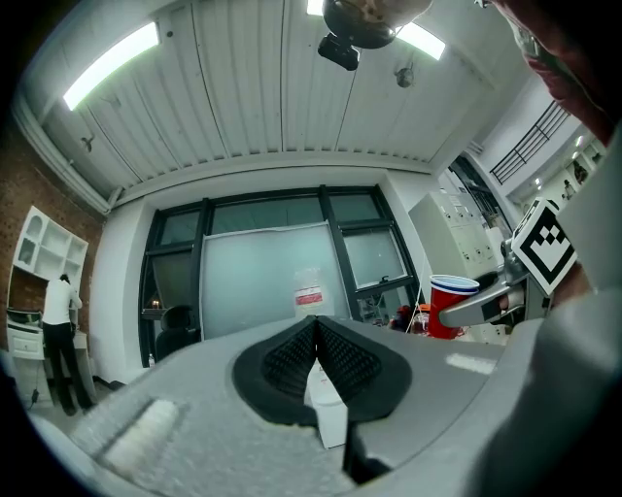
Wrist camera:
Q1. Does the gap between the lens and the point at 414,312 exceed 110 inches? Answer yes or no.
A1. No

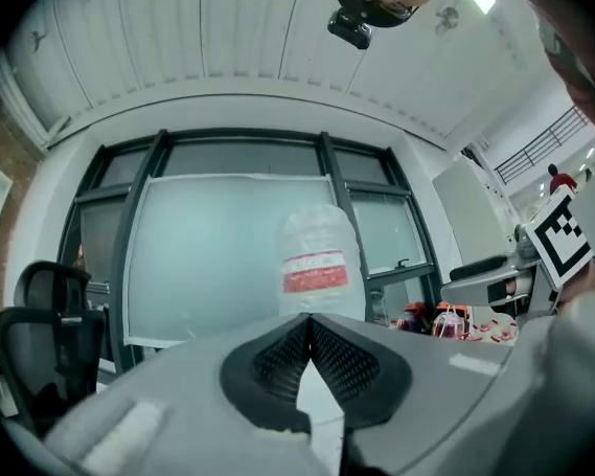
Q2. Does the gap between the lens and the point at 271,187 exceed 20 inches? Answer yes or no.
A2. Yes

